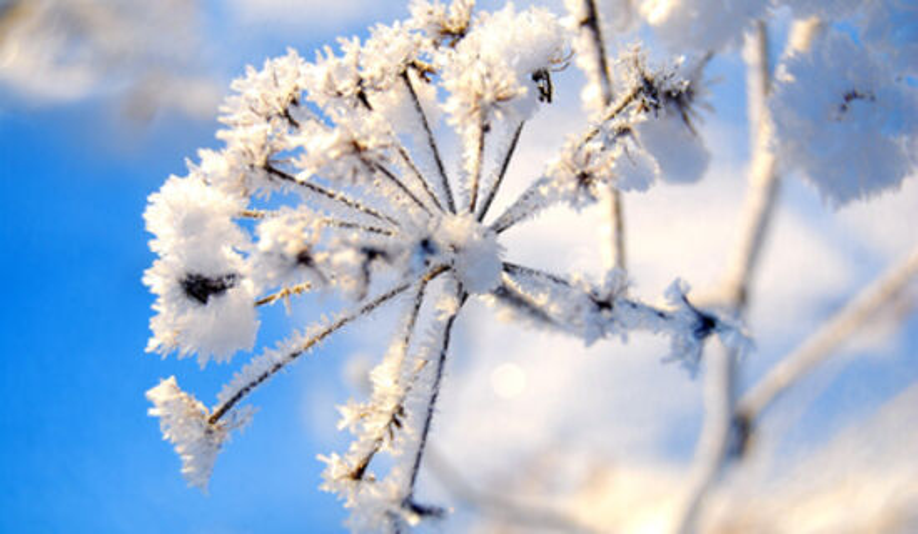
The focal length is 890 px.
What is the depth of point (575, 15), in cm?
12.6
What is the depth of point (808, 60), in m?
0.12
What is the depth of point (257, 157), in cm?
10.7
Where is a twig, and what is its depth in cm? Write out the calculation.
Location: (312, 344)
Edge pixels: (207, 419), (441, 266)
Size in the image = √((441 − 207)² + (419 − 266)²) = 280 px
True size ≈ 3.5 cm
Depth = focal length × true size / size in the image = 890 × 3.5 / 280 = 11.1 cm
